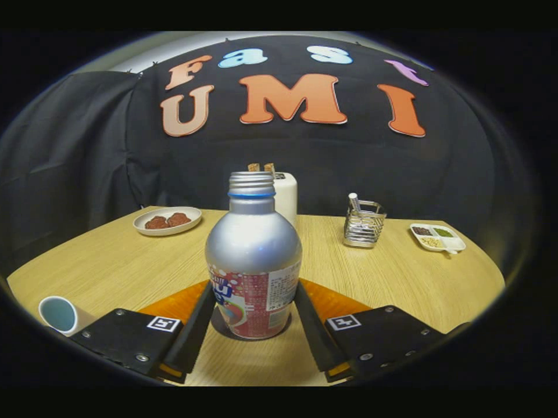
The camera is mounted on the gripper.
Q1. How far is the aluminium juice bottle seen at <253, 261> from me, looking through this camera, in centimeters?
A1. around 10.1 centimeters

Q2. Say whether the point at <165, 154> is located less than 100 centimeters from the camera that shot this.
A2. yes

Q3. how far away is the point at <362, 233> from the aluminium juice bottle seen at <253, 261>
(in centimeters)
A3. around 32.7 centimeters

